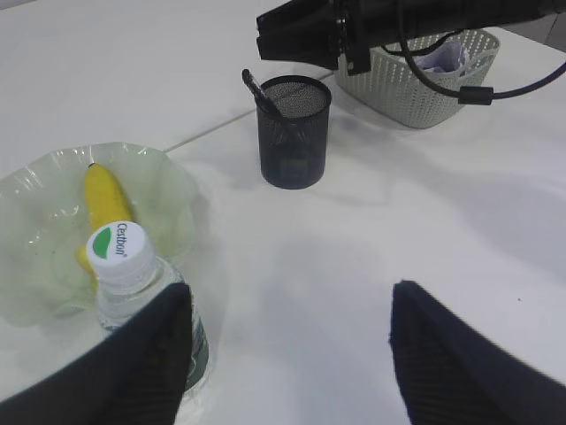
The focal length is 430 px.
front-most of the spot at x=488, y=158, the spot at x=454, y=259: The spot at x=454, y=259.
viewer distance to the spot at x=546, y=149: 56.6 cm.
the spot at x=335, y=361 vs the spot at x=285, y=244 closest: The spot at x=335, y=361.
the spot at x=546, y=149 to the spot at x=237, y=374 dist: 47.7 cm.
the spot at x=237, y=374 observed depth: 36.4 cm.
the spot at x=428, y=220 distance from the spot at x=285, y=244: 16.1 cm.
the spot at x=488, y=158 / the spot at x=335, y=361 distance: 33.9 cm.
